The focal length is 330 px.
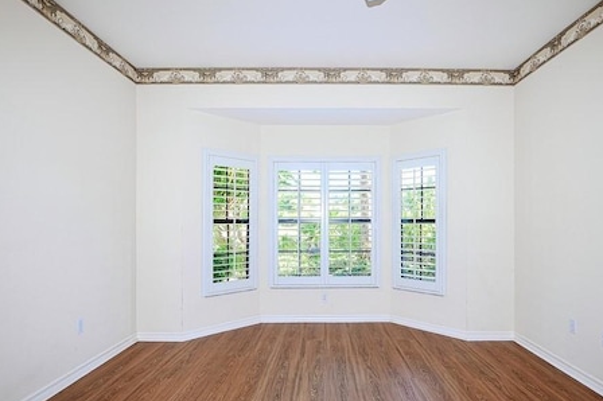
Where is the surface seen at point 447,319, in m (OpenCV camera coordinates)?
(1.57, 1.28, 3.26)

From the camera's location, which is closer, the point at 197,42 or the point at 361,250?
the point at 197,42

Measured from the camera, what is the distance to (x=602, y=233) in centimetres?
207

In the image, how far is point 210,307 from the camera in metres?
3.57

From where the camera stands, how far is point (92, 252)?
9.51 feet

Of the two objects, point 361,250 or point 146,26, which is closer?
point 146,26

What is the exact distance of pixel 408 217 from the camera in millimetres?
3672

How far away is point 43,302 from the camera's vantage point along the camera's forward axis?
2.40 m

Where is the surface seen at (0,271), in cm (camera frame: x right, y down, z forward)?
(-175, 43, 211)

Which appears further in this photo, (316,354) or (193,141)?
(193,141)

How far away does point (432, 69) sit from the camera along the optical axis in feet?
10.8

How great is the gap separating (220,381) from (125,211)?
1.87m

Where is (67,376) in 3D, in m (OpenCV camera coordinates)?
(-1.70, 1.31, 2.55)

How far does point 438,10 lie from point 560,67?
1193 mm

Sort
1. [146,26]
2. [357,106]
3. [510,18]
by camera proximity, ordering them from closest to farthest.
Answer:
[510,18]
[146,26]
[357,106]

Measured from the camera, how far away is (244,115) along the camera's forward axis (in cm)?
369

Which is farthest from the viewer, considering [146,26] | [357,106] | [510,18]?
[357,106]

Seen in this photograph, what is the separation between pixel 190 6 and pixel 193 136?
4.32ft

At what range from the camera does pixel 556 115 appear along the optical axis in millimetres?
2586

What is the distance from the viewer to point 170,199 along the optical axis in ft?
11.6

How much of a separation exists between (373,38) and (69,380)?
359 cm

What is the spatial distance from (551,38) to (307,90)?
7.26 ft

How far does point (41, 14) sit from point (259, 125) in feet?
6.61
